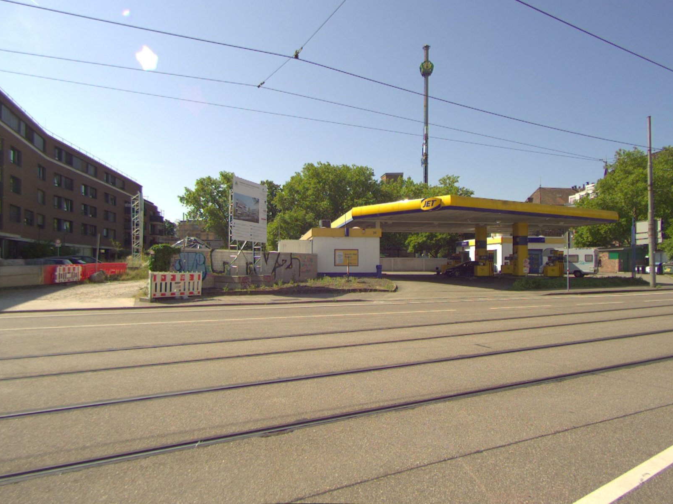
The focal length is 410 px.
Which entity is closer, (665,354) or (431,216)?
(665,354)

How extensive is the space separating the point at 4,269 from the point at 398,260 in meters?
51.9

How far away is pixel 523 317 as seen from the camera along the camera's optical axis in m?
11.1

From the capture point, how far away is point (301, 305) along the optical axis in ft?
46.3

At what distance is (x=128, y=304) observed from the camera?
46.5ft

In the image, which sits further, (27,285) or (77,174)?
(77,174)

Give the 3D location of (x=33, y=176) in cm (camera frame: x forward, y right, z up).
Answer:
(4770, -3608, 863)

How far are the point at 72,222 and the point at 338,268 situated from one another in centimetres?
4739

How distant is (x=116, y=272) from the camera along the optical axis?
88.8ft

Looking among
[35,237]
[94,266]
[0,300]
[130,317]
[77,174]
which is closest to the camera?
[130,317]

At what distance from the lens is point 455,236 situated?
65741 millimetres

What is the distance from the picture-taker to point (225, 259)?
69.2 feet

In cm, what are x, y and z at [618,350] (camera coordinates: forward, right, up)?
(719, 472, -158)

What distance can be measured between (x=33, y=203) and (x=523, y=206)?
52331mm

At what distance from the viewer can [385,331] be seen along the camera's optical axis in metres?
8.92

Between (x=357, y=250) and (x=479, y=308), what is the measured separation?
18.6 metres

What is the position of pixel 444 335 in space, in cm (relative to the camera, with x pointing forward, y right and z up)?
(835, 215, -160)

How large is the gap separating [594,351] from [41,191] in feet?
199

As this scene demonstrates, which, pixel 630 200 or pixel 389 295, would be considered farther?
pixel 630 200

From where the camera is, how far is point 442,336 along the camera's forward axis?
821 cm

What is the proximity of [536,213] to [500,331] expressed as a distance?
27695 mm

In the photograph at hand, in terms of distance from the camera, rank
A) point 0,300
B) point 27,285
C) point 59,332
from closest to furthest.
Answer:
point 59,332 < point 0,300 < point 27,285

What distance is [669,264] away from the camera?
166ft
